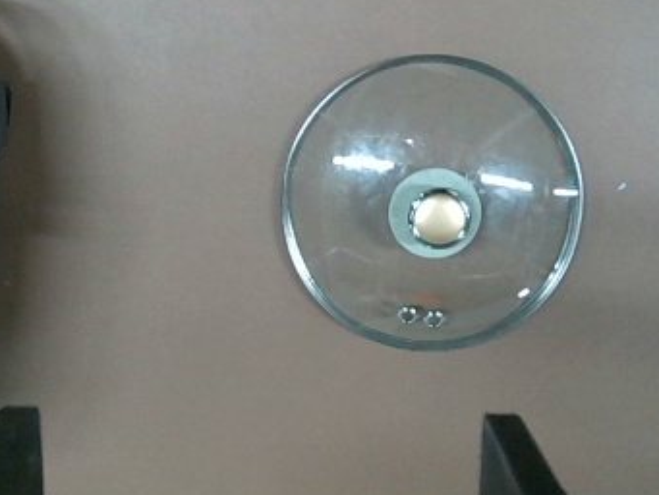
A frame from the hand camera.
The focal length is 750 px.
finger-to-lid near (433, 182) gap: 414 millimeters
